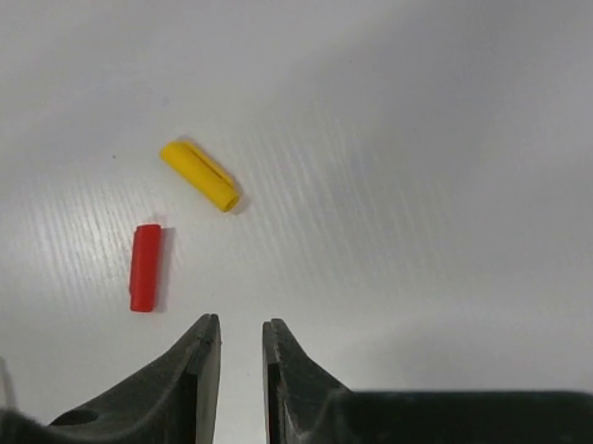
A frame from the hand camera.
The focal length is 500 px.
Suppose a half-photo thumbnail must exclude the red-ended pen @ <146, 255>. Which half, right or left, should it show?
right

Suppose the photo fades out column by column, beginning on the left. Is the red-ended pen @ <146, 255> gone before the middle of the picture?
yes

